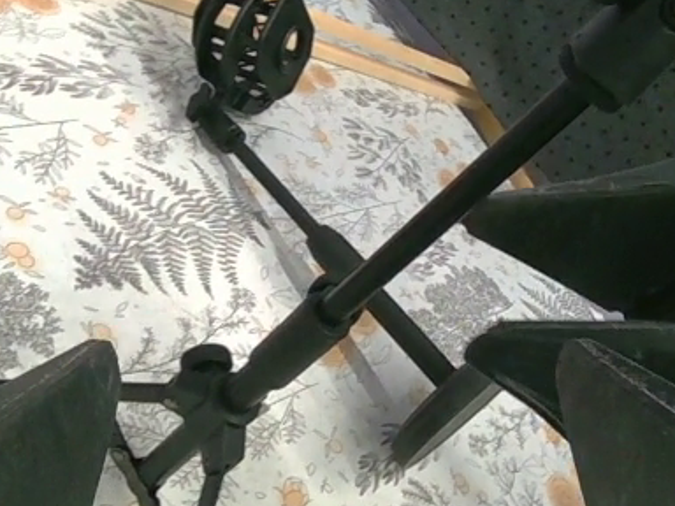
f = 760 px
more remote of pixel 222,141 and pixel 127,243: pixel 222,141
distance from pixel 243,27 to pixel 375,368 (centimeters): 24.2
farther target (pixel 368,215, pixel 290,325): pixel 368,215
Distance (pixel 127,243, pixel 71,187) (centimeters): 4.6
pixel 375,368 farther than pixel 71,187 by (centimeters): 6.7
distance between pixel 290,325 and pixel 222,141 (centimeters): 28.6
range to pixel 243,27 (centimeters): 50.0
